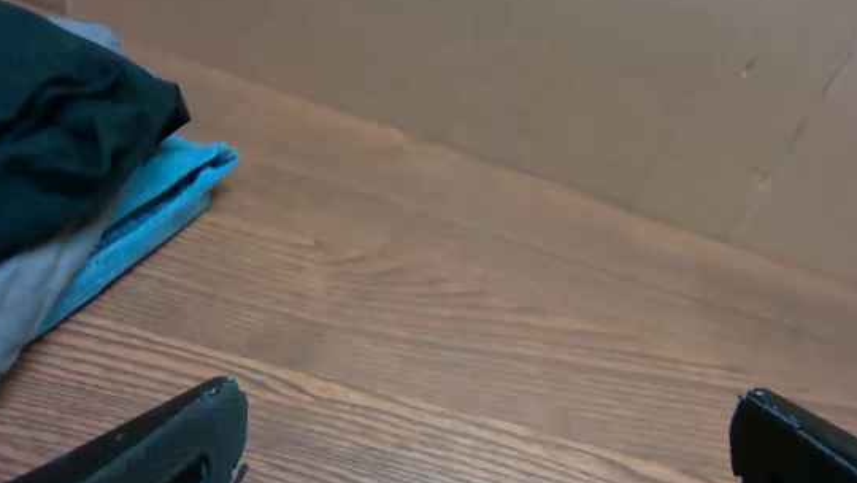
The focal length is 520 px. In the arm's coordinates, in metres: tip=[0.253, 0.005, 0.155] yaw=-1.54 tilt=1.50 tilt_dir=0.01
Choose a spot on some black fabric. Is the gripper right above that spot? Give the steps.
Black fabric: at (81, 112)
Where the gripper would land: below the image
Gap right in the image ≈ -0.184 m
Gap up in the image ≈ 0.171 m
Image right, in the arm's axes = (cos(yaw), sin(yaw)) = (cos(-1.54), sin(-1.54)) = (0.031, -1.000)
Image up, in the arm's axes = (-sin(yaw), cos(yaw)) = (1.000, 0.031)
Move = gap right · image right + gap up · image up = -0.184 · (0.031, -1.000) + 0.171 · (1.000, 0.031) = (0.165, 0.189) m
New position = tip + move = (0.253, 0.005) + (0.165, 0.189) = (0.418, 0.194) m
Distance to move = √(0.165² + 0.189²) = 0.251 m
Lined up (within 0.02 m)? 0.251 ≥ 0.02, so no
